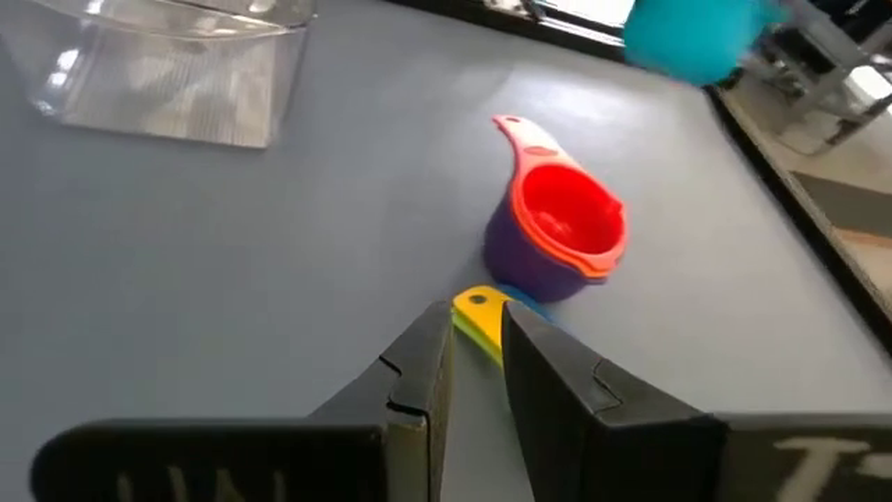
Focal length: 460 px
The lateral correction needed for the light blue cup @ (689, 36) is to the right.
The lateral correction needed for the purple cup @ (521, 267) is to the right.
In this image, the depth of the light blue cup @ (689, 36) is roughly 22 cm.
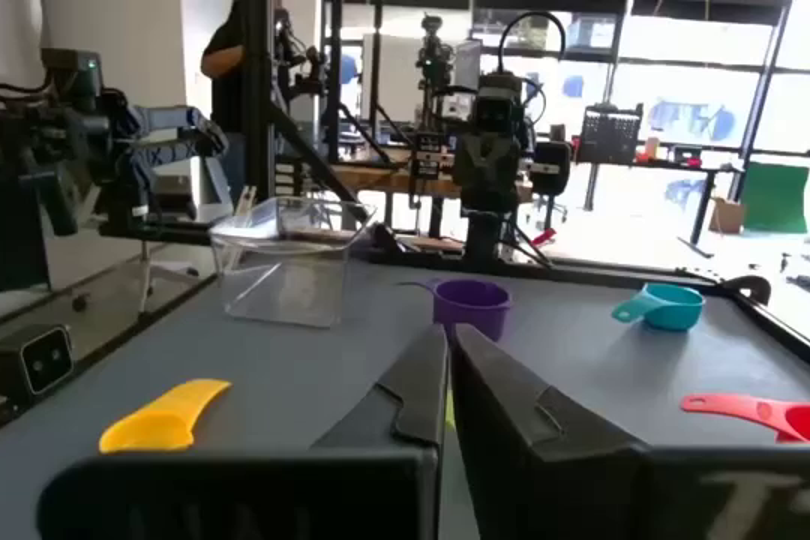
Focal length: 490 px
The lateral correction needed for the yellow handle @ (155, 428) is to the left.
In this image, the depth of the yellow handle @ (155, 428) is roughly 33 cm.
